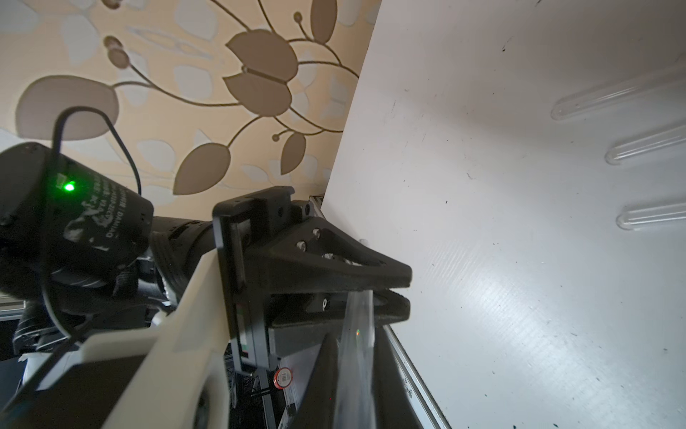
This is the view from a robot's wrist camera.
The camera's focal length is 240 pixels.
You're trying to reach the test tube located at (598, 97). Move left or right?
Easy: right.
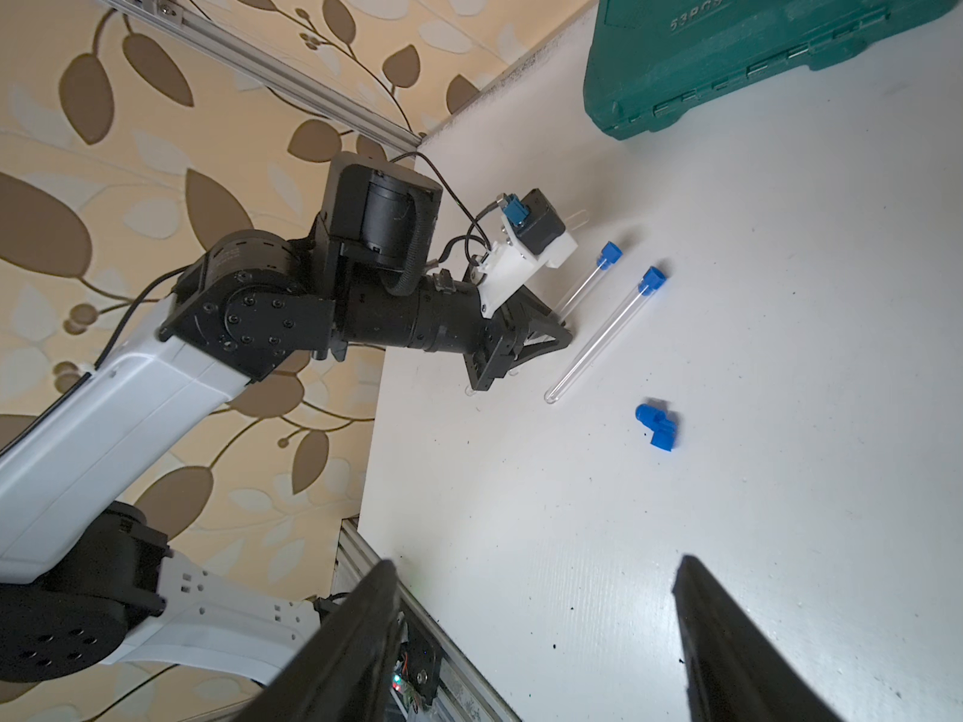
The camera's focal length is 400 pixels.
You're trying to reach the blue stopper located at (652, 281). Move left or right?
Easy: right.
